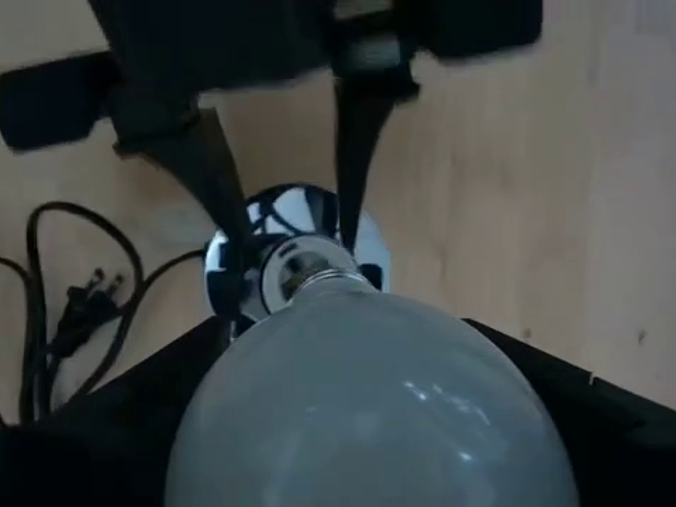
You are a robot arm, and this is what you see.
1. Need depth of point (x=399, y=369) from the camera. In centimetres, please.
Approximately 6.3 centimetres.
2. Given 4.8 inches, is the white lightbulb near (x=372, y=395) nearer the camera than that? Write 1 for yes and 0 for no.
1
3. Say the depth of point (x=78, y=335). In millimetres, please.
Approximately 234 millimetres.
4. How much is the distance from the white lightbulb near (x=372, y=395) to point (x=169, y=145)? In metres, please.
Approximately 0.127 metres.
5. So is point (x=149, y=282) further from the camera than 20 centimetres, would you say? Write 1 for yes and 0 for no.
1
